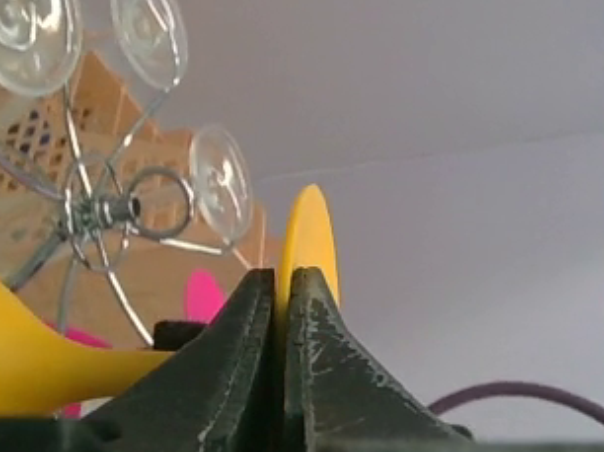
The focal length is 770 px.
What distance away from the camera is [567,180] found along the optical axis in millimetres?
1082

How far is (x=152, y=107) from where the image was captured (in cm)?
105.0

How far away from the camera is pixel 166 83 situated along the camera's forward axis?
40.9 centimetres

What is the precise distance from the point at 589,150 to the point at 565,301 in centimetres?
23.0

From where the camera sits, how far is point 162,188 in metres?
0.37

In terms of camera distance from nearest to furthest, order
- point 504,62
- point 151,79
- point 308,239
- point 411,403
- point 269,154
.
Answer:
point 411,403 → point 308,239 → point 151,79 → point 504,62 → point 269,154

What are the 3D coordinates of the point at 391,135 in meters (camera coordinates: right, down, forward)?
(0.134, -0.137, 1.138)

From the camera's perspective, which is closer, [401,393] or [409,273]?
[401,393]

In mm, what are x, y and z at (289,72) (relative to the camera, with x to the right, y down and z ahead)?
(-17, -209, 1028)

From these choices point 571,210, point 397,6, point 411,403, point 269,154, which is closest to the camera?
point 411,403

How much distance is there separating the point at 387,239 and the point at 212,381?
1054 mm

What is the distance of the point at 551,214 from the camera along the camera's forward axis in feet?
3.51

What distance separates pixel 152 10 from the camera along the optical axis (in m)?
0.40

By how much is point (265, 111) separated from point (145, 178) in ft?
2.48

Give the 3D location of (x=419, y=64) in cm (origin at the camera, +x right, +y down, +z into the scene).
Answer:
(15.6, -21.5, 100.0)

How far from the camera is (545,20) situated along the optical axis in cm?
91.5

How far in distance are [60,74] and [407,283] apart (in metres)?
0.83

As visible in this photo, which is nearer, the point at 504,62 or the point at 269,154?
the point at 504,62

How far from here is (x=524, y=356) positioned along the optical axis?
1.00 m

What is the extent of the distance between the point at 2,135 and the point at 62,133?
3.22 inches

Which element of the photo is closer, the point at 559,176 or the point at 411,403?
the point at 411,403

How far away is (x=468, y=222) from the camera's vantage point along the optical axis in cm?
110.6
